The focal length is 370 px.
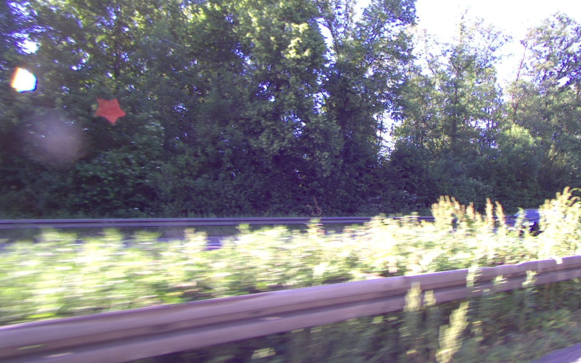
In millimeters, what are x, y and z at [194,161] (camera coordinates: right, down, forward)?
(-5010, -987, 19707)

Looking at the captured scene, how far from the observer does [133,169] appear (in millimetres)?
17991

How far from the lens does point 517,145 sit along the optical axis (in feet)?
103

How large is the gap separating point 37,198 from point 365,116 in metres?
19.2

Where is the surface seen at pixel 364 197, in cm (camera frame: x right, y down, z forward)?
(508, 105, 2518)

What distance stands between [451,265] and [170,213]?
16730 mm

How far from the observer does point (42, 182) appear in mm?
16475

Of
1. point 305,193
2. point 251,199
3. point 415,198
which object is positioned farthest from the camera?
point 415,198

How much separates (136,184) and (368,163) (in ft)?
49.1

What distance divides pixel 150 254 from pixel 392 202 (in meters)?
23.9

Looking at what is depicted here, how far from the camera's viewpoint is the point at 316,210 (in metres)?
22.7

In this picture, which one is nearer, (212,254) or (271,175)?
(212,254)

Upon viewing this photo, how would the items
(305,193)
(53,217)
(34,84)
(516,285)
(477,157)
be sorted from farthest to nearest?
(477,157)
(305,193)
(34,84)
(53,217)
(516,285)

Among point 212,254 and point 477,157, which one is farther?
point 477,157

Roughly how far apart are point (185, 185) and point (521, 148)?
2933 cm

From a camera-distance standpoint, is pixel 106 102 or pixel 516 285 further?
pixel 106 102

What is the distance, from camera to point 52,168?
1678 centimetres

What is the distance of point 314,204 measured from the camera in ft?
74.2

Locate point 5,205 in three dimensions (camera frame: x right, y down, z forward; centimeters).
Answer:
(-1195, 97, 1603)

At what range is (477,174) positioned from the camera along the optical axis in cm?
3509

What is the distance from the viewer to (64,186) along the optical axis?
655 inches

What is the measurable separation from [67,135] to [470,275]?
18.1 metres

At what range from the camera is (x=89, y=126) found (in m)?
16.8
